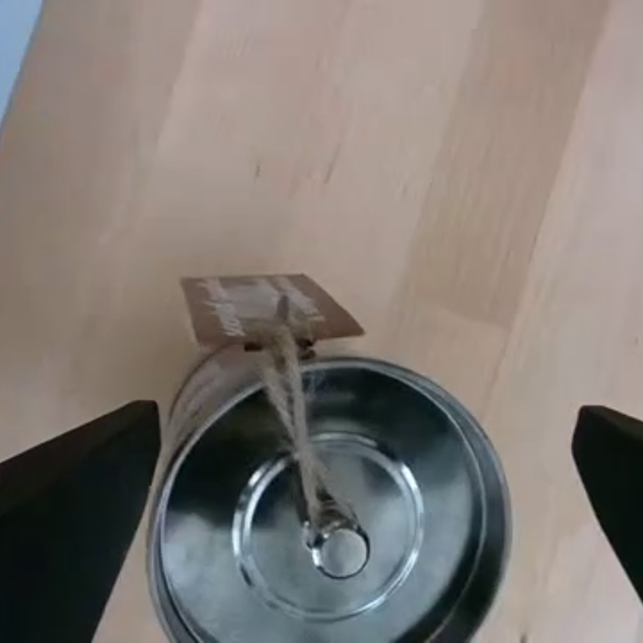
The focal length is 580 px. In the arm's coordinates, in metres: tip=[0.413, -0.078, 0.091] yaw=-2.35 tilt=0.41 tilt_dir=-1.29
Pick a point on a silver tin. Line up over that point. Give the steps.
Silver tin: pixel (329, 492)
Where the gripper would land: (344, 416)
Error right in the picture ≈ -0.004 m
Error up in the picture ≈ -0.015 m
Picture right, in the arm's axes = (cos(yaw), sin(yaw)) = (cos(-2.35), sin(-2.35)) = (-0.703, -0.711)
Picture up, in the arm's axes = (-sin(yaw), cos(yaw)) = (0.711, -0.703)
Move = error right × picture right + error up × picture up = -0.004 × (-0.703, -0.711) + (-0.015) × (0.711, -0.703) = (-0.008, 0.013) m
Goal = tip + move = (0.413, -0.078) + (-0.008, 0.013) = (0.405, -0.065) m
Length of the move = √((-0.008)² + 0.013²) = 0.015 m
Lined up to begin with (within 0.02 m)? 0.015 < 0.02, so yes
